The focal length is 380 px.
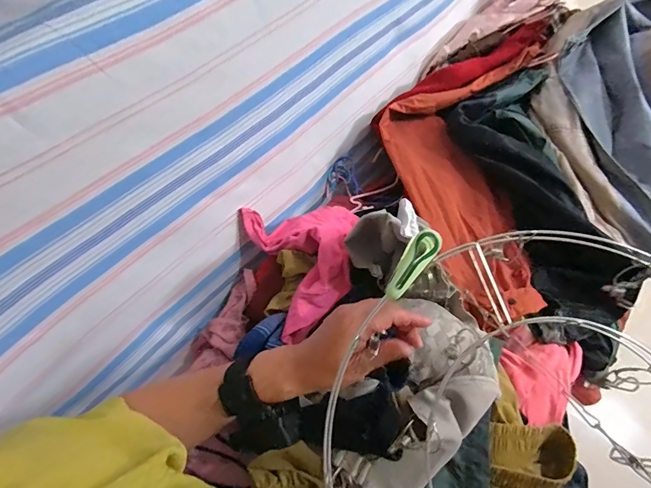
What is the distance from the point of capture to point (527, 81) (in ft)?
2.399

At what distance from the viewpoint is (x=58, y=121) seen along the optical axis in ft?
1.309

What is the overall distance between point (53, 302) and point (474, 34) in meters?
0.884

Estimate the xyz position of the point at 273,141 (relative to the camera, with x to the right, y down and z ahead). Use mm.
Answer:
(-83, -167, 621)

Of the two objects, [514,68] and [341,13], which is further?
[514,68]

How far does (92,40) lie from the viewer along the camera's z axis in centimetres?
39.1

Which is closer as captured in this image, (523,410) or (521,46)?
(523,410)

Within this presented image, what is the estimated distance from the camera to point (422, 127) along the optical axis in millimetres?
717

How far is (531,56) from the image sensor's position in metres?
0.725

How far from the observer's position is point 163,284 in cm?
59.0

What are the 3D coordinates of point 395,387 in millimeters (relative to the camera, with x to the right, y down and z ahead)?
(72, 145, 374)

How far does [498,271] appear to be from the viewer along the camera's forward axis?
0.572 m

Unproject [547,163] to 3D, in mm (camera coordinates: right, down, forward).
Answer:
(385, -140, 619)

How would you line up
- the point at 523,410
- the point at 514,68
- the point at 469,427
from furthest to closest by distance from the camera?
the point at 514,68 > the point at 523,410 > the point at 469,427

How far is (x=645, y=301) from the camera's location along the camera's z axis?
2.413 feet

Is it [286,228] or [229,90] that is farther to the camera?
[286,228]

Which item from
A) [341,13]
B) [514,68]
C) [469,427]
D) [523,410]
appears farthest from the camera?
[514,68]

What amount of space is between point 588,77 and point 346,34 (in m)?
0.497

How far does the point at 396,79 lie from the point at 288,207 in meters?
0.364

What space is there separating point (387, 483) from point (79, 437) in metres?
0.307

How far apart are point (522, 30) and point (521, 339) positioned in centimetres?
65.0

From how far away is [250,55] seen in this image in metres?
0.512

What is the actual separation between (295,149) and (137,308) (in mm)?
354
